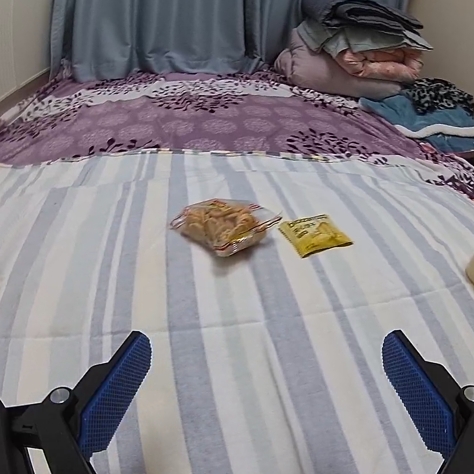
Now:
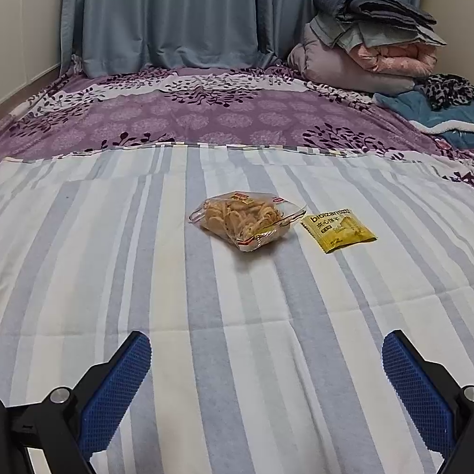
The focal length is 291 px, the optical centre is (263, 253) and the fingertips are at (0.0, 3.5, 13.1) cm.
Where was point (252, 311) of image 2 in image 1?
[229, 313]
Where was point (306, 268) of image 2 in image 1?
[282, 272]
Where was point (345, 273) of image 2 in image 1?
[320, 276]
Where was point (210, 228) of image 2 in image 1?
[190, 234]
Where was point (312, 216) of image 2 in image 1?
[289, 221]
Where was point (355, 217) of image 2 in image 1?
[332, 222]
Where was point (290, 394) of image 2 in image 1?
[264, 392]
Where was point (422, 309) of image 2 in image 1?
[397, 311]
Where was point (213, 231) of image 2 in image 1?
[193, 236]
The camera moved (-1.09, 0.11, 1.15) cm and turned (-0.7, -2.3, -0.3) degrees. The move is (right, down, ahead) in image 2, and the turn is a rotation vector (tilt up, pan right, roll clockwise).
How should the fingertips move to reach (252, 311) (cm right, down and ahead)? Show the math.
Match in image 1: (229, 313)
Lens distortion: too large to triangulate
Depth by eye ≈ 23.6 cm
Right of the camera = (x − centre x) × depth ÷ focal length = (252 − 263) × 23.6 ÷ 291 = -0.9 cm
Down from the camera = (y − centre y) × depth ÷ focal length = (311 − 253) × 23.6 ÷ 291 = 4.7 cm
From the fingertips = (right, down, depth) − fingertips = (-0.9, 4.7, 23.6) − (0.0, 3.5, 13.1) = (-0.9, 1.2, 10.5) cm
Between the fingers? no
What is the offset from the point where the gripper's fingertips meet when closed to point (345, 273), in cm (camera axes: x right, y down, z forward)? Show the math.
Match in image 1: (320, 276)
Lens distortion: too large to triangulate
Depth by eye ≈ 27.8 cm
Right of the camera ≈ 8.0 cm
Down from the camera ≈ 1.9 cm
From the fingertips = (right, down, depth) − fingertips = (8.0, 1.9, 27.8) − (0.0, 3.5, 13.1) = (8.0, -1.6, 14.7) cm
Between the fingers? no
